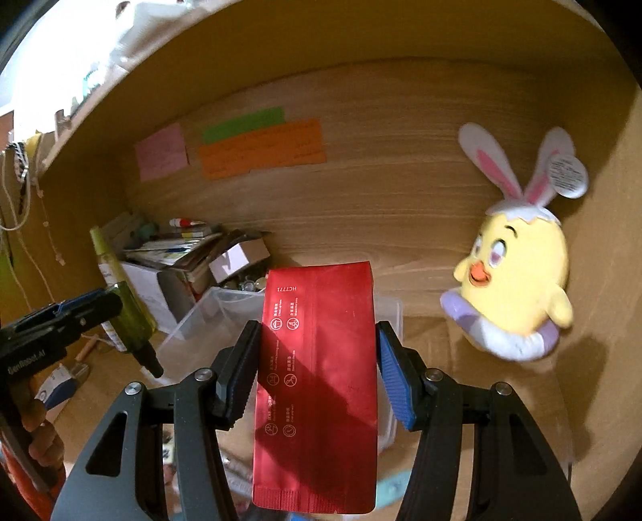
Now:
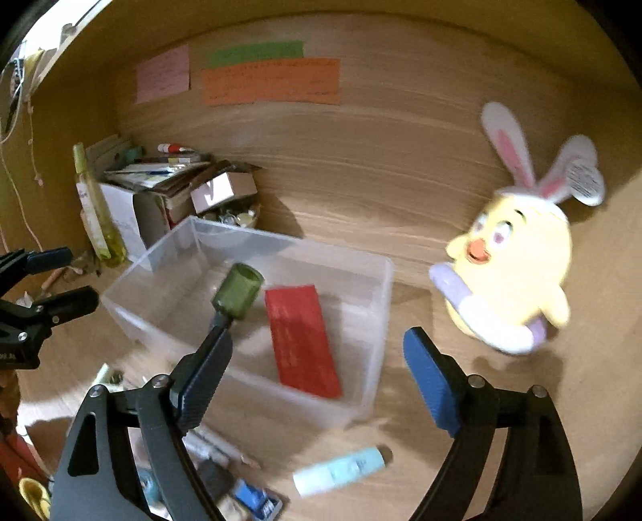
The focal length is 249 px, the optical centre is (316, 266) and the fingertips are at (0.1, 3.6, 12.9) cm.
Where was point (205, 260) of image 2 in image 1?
[232, 324]
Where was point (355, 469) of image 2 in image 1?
[392, 491]
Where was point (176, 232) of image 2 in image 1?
[202, 303]
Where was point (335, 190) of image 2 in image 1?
[339, 242]
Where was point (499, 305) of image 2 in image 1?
[506, 319]
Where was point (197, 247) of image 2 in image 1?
[223, 313]
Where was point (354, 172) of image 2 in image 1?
[354, 222]
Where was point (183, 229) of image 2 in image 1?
[208, 300]
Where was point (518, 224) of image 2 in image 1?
[510, 239]
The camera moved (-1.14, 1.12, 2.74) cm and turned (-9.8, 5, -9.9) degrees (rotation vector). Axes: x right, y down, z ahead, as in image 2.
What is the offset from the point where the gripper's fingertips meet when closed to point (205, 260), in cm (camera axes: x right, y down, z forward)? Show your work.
In image 1: (232, 324)
Lens distortion: small
With the camera's turn undone = (232, 324) rotated by (9.8, -5, 9.9) degrees = (204, 265)
Disparity in y = 265 - 260 = 5 px, too small to triangulate
Depth ~ 32.8 cm
Right of the camera ~ -15.6 cm
Down from the camera ~ -0.9 cm
Offset = (right, down, depth) - fingertips = (-15.6, -0.9, 32.8) - (0.1, 3.6, 12.9) = (-15.7, -4.5, 19.9) cm
Would closing now pinch that exact spot? no
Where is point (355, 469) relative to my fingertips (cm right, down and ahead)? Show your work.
In image 1: (392, 491)
Lens distortion: too large to triangulate
Depth ~ 14.2 cm
Right of the camera ~ 3.0 cm
Down from the camera ~ 15.6 cm
Offset = (right, down, depth) - fingertips = (3.0, 15.6, 14.2) - (0.1, 3.6, 12.9) = (2.9, 12.0, 1.3) cm
Would closing now pinch that exact spot? no
